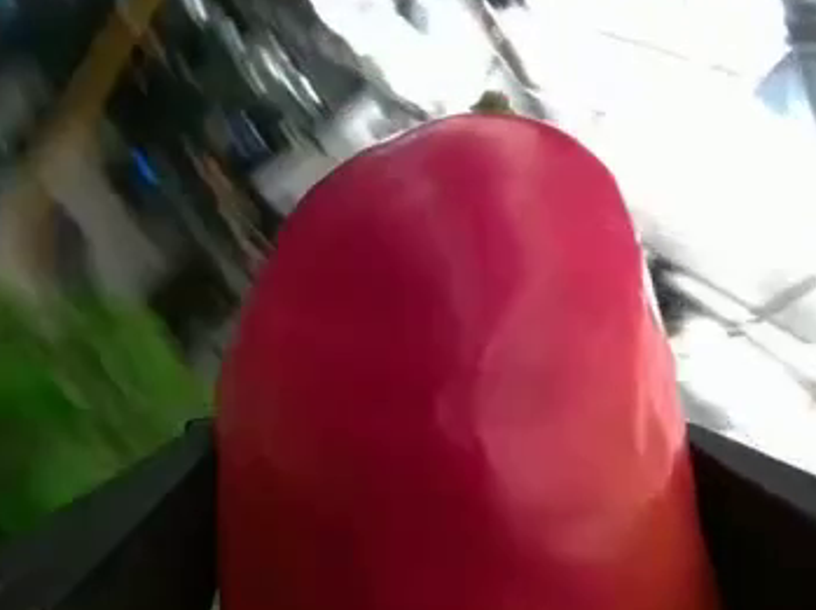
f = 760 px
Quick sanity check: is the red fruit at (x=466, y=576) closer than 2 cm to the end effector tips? no
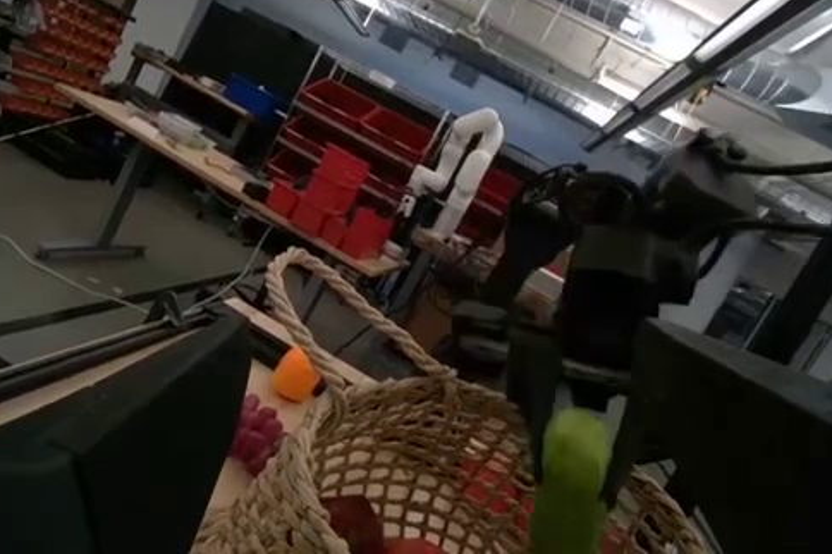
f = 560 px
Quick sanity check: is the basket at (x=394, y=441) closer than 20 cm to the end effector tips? no
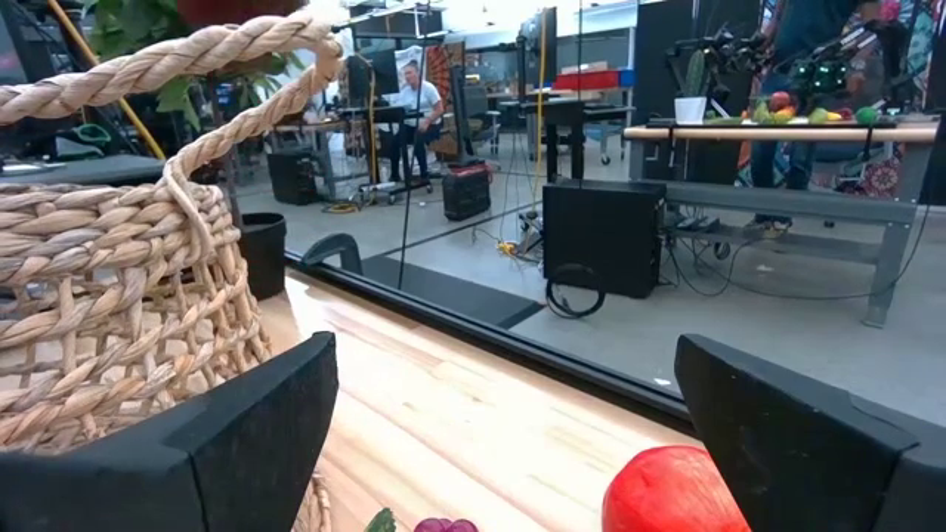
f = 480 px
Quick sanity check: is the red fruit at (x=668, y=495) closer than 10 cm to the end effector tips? no
